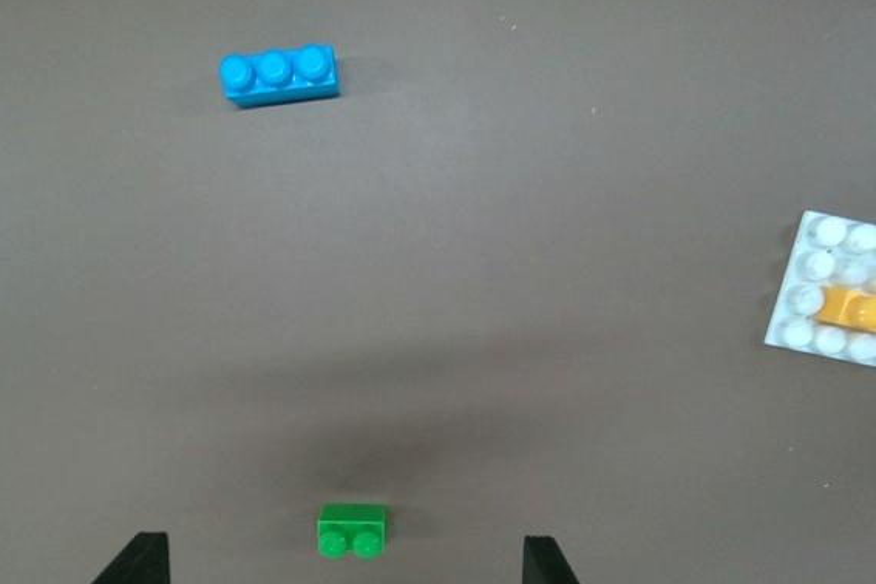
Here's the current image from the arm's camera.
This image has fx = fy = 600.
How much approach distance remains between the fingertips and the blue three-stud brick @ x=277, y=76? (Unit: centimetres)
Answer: 33.3cm
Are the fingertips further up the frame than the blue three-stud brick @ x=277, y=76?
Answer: no
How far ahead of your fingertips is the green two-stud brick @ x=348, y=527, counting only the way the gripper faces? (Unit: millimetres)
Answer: 383mm
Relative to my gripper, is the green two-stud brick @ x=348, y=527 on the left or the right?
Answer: left
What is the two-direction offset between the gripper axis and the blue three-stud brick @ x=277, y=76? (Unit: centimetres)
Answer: 7.7cm left, 23.0cm up
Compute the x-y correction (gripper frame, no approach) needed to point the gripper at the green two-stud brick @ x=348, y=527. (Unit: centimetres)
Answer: 2.6cm left, 16.5cm down
